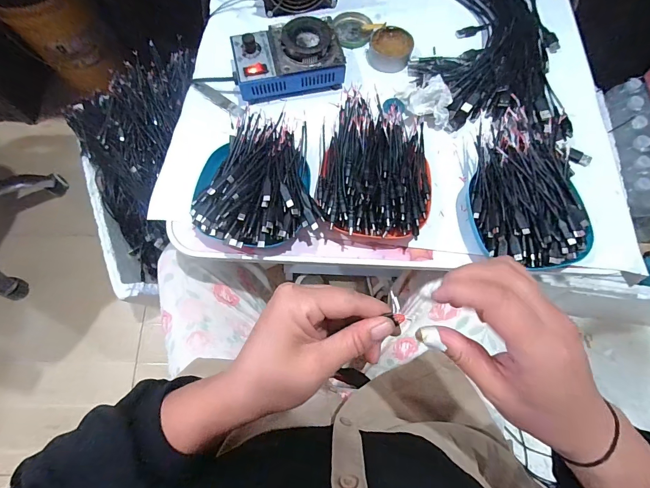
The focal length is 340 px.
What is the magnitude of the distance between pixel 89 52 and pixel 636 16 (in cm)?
150.9

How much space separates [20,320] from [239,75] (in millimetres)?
976

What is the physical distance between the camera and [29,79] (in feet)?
3.418

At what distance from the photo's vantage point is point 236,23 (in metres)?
0.543

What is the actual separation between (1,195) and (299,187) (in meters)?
0.981

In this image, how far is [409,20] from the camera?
21.79 inches

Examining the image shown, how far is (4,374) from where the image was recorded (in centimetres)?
85.4

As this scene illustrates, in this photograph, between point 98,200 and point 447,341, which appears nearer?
point 447,341

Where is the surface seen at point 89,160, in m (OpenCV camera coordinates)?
(-0.550, -0.193, 0.783)

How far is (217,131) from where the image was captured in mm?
480

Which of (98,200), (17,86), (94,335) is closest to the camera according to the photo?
(98,200)

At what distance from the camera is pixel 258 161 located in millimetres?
408

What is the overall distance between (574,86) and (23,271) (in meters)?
1.398

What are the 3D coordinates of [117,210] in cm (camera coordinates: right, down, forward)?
(-47.7, -7.6, 77.5)

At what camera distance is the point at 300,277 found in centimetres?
90.6

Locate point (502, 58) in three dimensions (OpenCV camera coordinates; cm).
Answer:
(25.8, -27.0, 49.9)

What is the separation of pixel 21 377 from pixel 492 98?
1.196 metres

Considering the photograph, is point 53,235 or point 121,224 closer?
point 121,224

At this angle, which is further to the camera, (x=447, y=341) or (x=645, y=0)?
(x=645, y=0)

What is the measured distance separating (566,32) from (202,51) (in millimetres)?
571

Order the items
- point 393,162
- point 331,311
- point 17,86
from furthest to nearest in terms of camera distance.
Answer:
point 17,86 > point 393,162 > point 331,311

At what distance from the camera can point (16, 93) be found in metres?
1.041

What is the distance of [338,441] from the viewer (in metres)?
0.274
